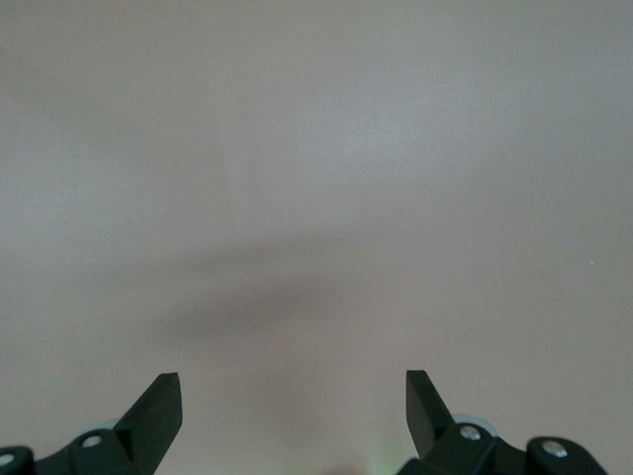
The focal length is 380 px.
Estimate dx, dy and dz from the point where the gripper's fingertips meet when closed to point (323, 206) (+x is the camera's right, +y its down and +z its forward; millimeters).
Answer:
(19, -113, 465)

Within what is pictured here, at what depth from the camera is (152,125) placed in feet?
2.018

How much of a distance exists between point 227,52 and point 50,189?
0.377m

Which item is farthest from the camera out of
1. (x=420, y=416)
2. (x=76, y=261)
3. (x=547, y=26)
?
(x=76, y=261)

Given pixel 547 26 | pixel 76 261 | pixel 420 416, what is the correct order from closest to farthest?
pixel 420 416
pixel 547 26
pixel 76 261

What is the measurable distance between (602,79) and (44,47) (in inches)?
34.42

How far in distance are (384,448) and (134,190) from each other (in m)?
0.633

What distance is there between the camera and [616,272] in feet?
2.056

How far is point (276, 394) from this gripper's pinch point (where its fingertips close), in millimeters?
568

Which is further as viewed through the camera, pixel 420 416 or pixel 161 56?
pixel 161 56

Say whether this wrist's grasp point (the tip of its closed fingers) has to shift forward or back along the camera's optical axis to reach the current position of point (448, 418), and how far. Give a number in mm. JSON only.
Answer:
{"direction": "back", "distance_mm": 44}

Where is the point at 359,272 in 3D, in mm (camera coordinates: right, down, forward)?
(68, 56, 646)

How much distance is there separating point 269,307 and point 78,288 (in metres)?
0.340

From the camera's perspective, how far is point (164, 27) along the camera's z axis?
0.591 metres

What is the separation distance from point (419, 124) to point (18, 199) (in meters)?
0.685

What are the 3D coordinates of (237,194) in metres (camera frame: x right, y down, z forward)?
(-0.134, -0.074, 0.633)

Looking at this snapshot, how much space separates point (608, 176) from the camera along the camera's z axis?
60.3cm

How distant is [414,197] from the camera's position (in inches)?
24.56

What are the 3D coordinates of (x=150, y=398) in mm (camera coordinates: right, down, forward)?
(-57, 54, 130)

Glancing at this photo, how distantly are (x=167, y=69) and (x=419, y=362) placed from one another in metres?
0.639

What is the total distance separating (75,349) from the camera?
27.03 inches

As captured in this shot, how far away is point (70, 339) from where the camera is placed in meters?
0.684

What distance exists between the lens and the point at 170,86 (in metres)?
0.605

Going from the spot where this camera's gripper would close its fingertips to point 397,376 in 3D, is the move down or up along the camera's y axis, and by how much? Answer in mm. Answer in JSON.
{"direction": "down", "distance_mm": 181}

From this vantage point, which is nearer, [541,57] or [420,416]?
[420,416]

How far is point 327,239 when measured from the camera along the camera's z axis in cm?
63.7

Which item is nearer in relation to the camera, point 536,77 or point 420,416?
point 420,416
